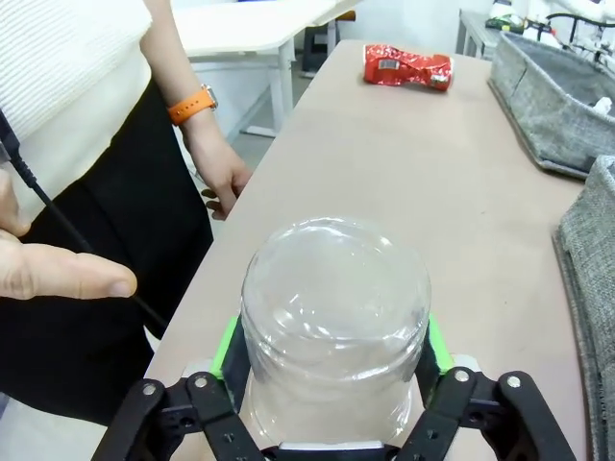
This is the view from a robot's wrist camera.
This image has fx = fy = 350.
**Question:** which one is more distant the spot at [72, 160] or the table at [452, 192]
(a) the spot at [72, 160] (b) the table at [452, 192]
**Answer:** (b)

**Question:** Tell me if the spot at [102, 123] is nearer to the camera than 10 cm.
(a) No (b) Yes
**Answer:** (a)

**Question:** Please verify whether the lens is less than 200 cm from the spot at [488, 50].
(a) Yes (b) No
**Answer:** (a)

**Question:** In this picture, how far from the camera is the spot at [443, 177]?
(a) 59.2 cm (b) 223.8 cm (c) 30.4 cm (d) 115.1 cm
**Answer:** (c)

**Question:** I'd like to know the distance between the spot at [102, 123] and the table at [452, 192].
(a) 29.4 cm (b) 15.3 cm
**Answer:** (a)

